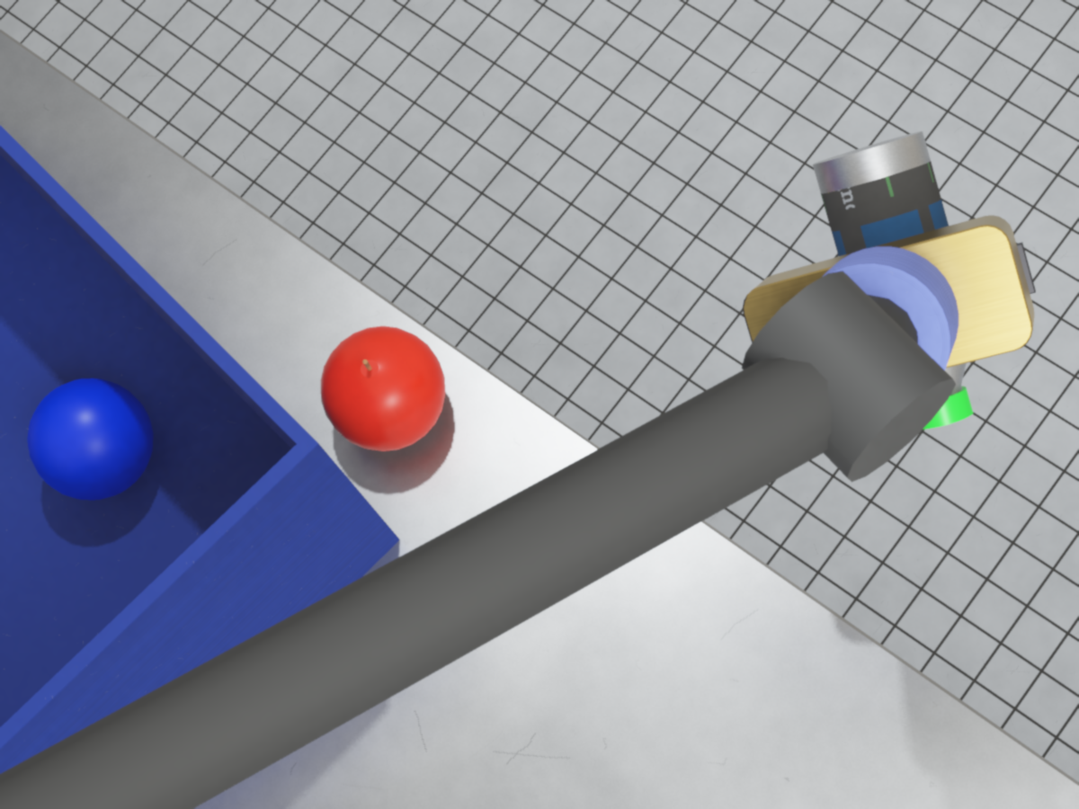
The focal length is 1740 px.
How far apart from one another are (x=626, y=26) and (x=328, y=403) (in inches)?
43.75

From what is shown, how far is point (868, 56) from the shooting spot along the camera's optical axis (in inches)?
73.89

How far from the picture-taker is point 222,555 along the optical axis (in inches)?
31.22

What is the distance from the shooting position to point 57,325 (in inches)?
40.01

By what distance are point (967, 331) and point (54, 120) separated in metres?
0.594

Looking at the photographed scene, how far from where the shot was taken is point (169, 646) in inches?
32.24

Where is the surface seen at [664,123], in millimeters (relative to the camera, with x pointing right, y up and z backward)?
(135, 305, -1885)

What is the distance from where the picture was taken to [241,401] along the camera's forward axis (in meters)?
0.983

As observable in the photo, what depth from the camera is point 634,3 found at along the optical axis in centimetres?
194.0

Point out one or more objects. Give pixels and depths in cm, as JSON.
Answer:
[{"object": "ball", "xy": [90, 439], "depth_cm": 92.0}]

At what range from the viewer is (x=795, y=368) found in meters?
0.612

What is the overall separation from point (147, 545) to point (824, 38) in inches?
46.07

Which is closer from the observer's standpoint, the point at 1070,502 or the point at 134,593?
the point at 134,593

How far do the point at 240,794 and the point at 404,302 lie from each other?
0.998 meters

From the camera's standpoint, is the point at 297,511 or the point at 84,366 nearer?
the point at 297,511

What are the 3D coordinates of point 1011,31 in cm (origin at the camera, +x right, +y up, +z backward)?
(50.6, 40.1, -186.2)

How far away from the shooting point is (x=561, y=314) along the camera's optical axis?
1828mm
